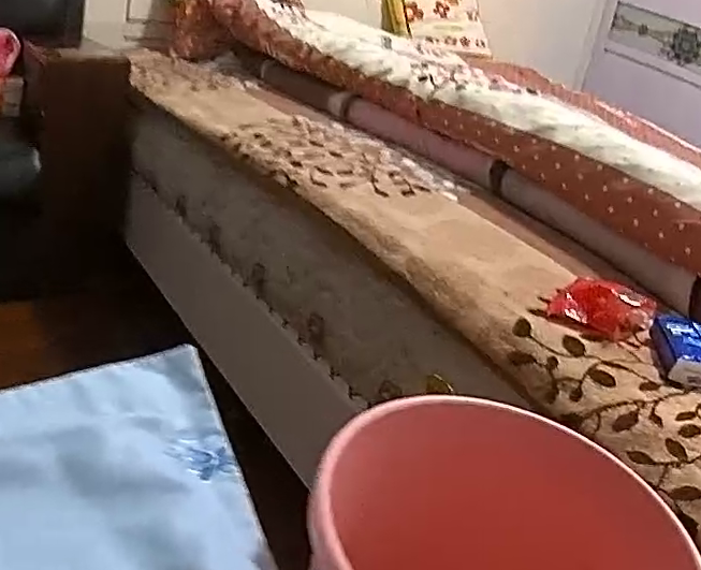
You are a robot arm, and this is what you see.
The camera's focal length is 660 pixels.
(1) Need depth of the point at (669, 204) from the camera. In cm, please. Round it. Return JSON.
Solution: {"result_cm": 67}
(2) Tell me how far into the scene the point at (646, 217) sits, measured from the camera. In cm, please. Round it. Return JSON.
Solution: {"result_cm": 69}
(3) Give me the range from the camera to the point at (410, 235). In cm, please. Round it. Return JSON.
Solution: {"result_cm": 73}
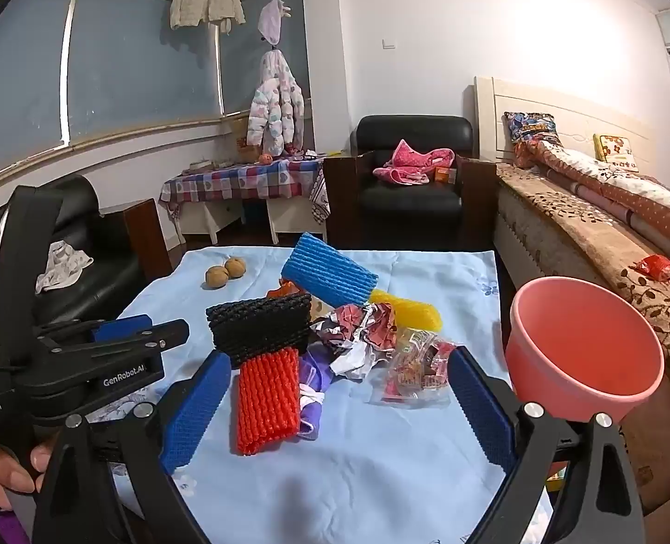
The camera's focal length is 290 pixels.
(4) Need depth of the point at (272, 293) from the camera. In cm, please. Round it. Return JSON.
Solution: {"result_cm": 31}
(5) Tell me how far into the scene the point at (355, 164) sits, measured from the camera. In cm, please. Round it. Return JSON.
Solution: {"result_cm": 140}
(6) Give me the range from the camera to the point at (399, 34). In cm, please. Round it. Return JSON.
Solution: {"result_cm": 151}
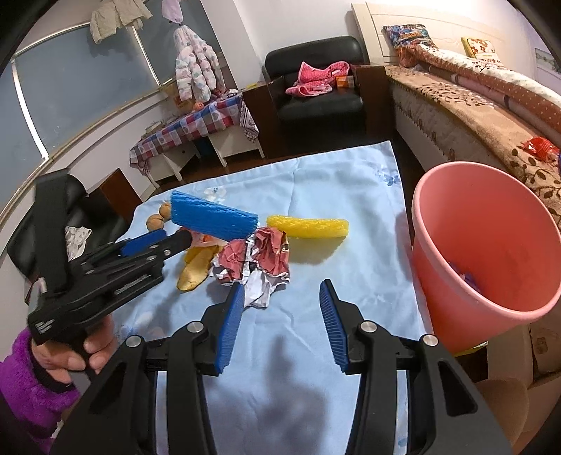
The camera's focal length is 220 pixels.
(7) Need depth of the point at (346, 353) from the camera. In cm, please. Round it. Return JSON.
Solution: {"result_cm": 7}
(8) Tell me how far into the scene the point at (148, 183) sits, measured from the camera. In cm, please. Round it. Return JSON.
Solution: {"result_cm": 191}
(9) Give me the range from the camera to the point at (262, 190). In cm, please. Round it. Return JSON.
Solution: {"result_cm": 35}
